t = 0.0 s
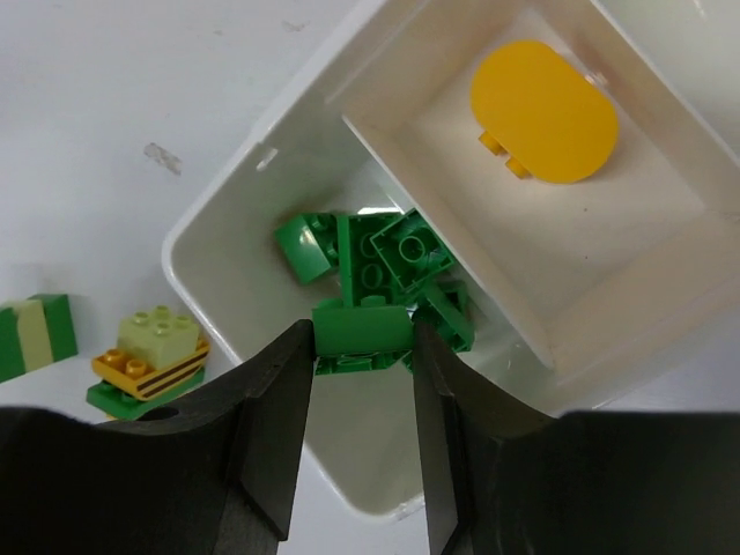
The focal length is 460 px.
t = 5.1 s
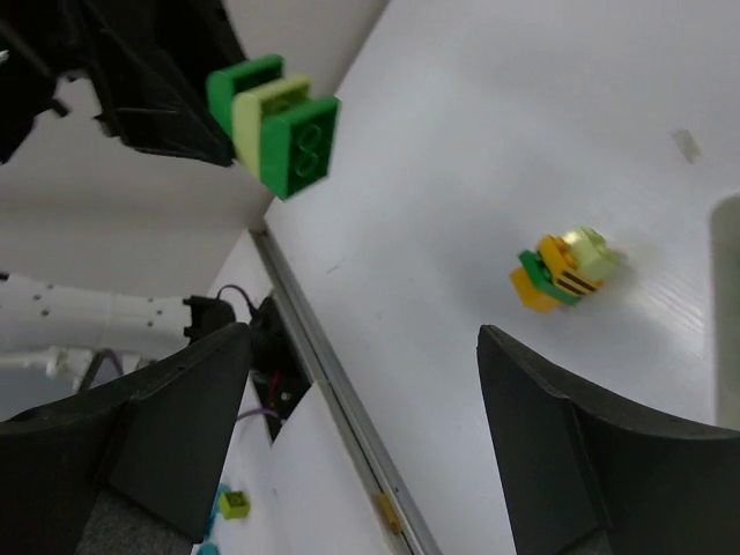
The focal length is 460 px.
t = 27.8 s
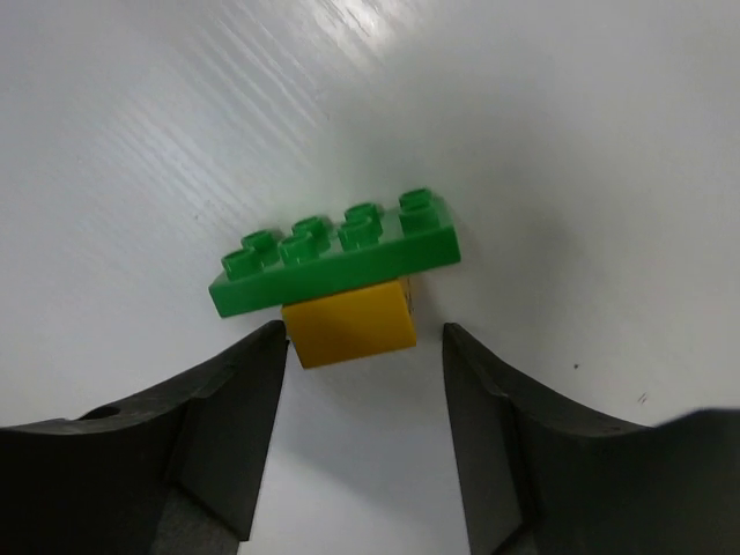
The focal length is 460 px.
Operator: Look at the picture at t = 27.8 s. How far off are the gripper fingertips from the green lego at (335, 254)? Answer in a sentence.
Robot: Distance from the claw tips to the green lego at (335, 254) is estimated at 0.045 metres.
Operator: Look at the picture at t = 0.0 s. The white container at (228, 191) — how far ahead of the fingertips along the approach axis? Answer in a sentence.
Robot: Looking down the gripper's axis, the fingertips are behind the white container at (228, 191) by 0.056 metres.
